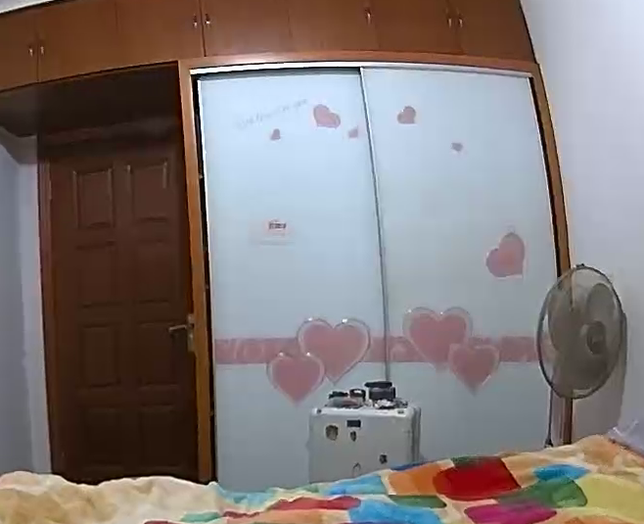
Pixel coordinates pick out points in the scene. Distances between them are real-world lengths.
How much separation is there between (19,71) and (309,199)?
1431mm

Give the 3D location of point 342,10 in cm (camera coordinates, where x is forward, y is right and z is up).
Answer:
(255.4, 15.6, 112.1)

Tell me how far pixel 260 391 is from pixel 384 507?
1.36 metres

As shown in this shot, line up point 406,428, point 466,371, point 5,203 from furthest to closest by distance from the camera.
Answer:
point 5,203 → point 466,371 → point 406,428

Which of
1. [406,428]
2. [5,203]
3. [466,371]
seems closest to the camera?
[406,428]

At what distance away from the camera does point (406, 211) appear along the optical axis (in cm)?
247.5

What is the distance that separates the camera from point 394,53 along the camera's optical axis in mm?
2537

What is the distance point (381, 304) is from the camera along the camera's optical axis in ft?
7.95

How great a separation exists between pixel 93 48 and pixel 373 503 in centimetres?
227.0

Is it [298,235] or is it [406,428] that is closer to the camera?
[406,428]

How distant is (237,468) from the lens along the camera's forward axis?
2311 millimetres

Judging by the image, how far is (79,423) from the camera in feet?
9.48

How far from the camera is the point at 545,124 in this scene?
8.336 feet

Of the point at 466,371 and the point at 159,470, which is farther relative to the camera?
the point at 159,470

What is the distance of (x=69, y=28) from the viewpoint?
2.49 meters

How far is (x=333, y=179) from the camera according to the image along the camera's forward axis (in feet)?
8.15

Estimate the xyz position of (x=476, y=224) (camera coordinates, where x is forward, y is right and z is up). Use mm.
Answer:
(2478, 646, 176)

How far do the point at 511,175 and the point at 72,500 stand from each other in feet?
7.09

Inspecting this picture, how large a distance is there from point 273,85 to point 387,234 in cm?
77.8

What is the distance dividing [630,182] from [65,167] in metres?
2.71

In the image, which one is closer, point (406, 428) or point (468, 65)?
point (406, 428)

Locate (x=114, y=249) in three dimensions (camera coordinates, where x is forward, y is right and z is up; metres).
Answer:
(3.014, -1.062, 0.083)

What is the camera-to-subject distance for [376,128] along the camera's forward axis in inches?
99.08
